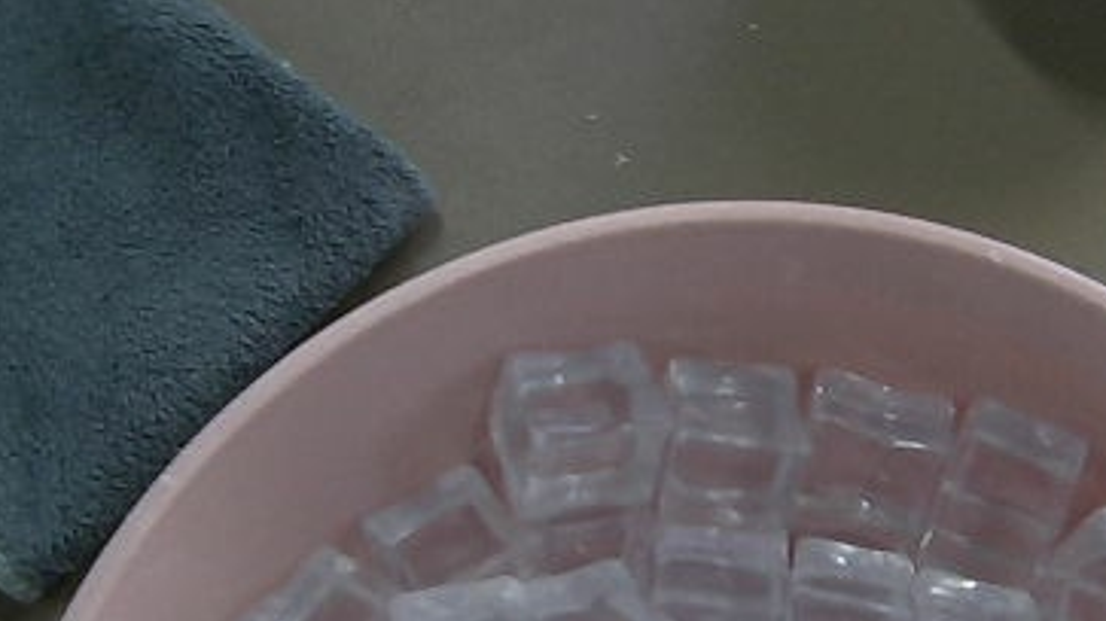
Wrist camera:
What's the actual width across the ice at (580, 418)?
My estimate is 30 mm.

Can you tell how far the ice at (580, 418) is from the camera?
231 mm from the camera.

